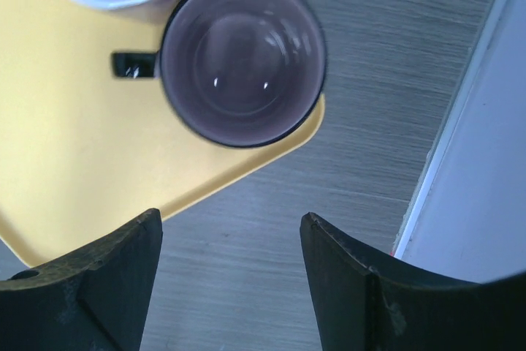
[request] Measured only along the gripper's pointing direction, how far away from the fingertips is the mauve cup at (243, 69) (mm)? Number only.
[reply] 139
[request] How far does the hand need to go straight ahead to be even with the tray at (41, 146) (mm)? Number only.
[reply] 112
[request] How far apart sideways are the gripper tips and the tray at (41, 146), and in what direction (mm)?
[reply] left by 164
